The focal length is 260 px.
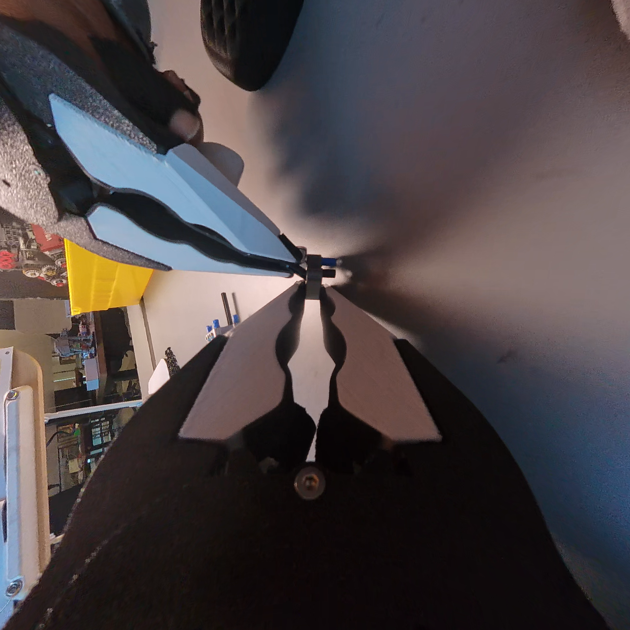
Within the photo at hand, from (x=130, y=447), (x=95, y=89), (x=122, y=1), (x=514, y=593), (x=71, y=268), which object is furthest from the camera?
(x=71, y=268)

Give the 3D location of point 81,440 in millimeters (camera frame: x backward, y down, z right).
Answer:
(-3521, 1676, -3114)

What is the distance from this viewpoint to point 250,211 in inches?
4.52

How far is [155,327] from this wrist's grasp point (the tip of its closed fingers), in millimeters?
410

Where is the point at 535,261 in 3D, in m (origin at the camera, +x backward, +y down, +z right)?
(-0.087, -0.018, 0.072)

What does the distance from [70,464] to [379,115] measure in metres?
5.116

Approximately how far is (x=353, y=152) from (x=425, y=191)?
0.160ft

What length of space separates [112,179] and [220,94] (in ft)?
0.621

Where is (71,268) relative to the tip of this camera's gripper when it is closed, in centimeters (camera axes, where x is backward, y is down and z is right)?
(-19.1, -4.6, -31.7)

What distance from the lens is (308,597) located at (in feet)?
0.128

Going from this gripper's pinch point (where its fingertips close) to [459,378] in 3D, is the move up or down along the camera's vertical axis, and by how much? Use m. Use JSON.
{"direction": "down", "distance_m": 0.040}

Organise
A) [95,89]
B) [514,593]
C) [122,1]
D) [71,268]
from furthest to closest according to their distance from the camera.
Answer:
1. [71,268]
2. [122,1]
3. [95,89]
4. [514,593]

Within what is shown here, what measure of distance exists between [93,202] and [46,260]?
581 millimetres

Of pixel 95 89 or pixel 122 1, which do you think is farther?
pixel 122 1

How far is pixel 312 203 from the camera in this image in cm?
16.0

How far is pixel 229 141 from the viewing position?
227 mm

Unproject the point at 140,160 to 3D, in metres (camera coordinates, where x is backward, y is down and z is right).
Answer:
(-0.099, -0.058, -0.065)

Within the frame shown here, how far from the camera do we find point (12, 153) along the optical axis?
0.106 metres

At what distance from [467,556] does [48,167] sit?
18.3 centimetres

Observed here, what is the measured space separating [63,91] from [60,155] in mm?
36

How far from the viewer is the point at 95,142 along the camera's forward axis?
9.8 centimetres

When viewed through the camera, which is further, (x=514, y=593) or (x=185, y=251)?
(x=185, y=251)

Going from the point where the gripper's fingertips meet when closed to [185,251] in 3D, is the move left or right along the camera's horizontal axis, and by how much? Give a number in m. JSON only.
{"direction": "left", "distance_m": 0.063}

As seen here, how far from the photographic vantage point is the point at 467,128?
0.322 feet

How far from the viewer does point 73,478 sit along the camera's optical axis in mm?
3463

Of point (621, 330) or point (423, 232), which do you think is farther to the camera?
point (423, 232)

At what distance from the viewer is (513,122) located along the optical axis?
0.088 metres
